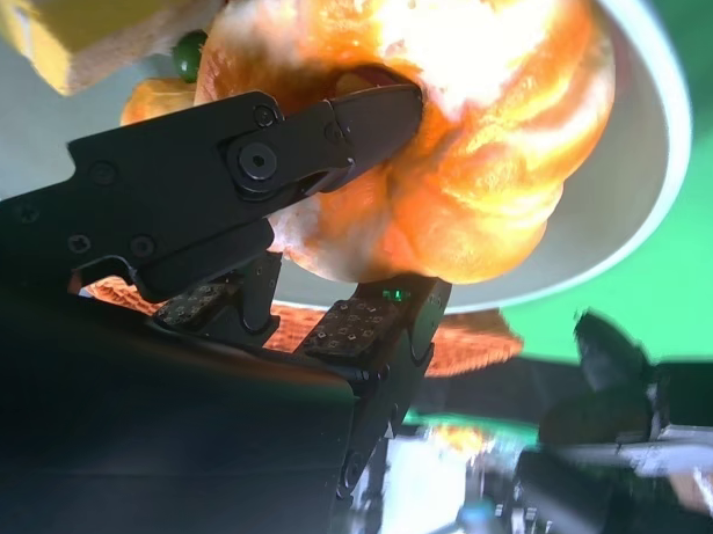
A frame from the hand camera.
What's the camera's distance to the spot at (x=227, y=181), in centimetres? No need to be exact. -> The spot at (x=227, y=181) sits about 8 cm away.
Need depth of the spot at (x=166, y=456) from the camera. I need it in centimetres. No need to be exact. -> Depth: 5 cm.
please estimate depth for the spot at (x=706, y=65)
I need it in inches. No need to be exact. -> Its depth is about 6 in.
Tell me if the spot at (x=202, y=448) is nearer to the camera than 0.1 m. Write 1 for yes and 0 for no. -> 1
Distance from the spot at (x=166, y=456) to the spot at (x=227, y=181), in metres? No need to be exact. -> Around 0.04 m, point to point.
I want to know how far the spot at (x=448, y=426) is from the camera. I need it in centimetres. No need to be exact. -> Roughly 97 cm from the viewpoint.
